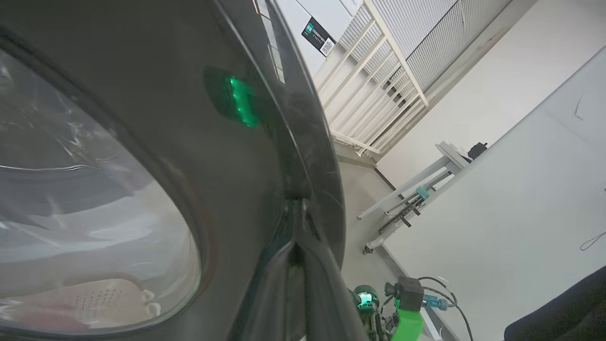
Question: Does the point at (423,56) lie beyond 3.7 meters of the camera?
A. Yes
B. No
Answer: B

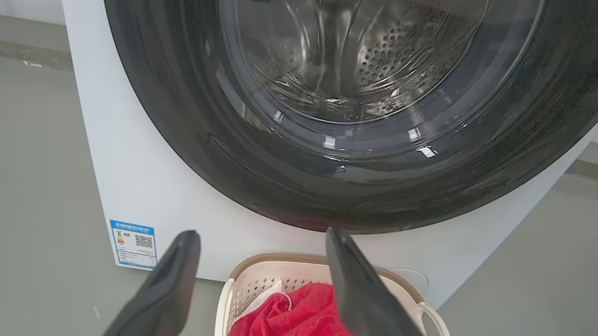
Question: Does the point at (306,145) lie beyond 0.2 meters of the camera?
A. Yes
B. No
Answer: A

